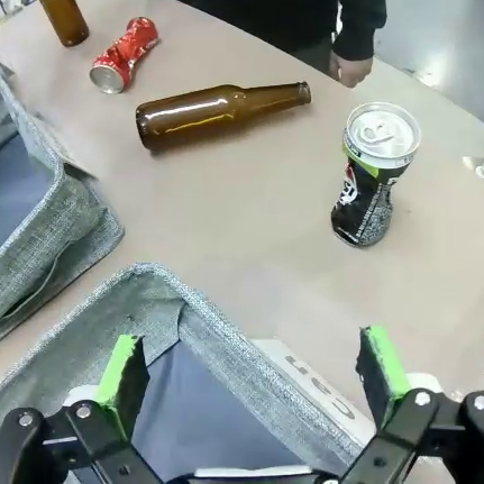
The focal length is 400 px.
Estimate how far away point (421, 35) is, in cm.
180.3
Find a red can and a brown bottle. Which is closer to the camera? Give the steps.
Red can: at (112, 69), depth ≈ 48.4 cm
Brown bottle: at (167, 121), depth ≈ 42.0 cm
Depths: 42.0 < 48.4
Closer to the camera: brown bottle
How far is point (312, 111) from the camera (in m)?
0.453
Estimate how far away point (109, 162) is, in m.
0.459
